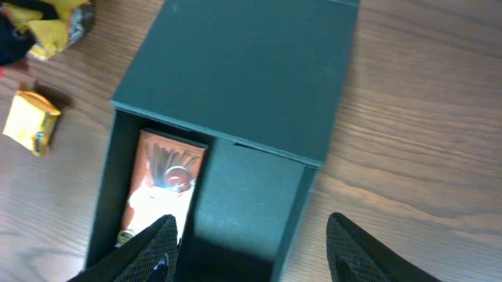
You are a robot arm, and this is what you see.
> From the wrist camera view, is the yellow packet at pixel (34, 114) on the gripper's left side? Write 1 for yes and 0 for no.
1
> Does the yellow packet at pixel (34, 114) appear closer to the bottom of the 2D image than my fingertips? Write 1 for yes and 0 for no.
0.
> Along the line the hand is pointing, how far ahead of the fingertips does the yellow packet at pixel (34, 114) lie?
Roughly 0.218 m ahead of the tips.
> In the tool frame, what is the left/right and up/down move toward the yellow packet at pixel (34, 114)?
Move the gripper 0.263 m left and 0.029 m down.
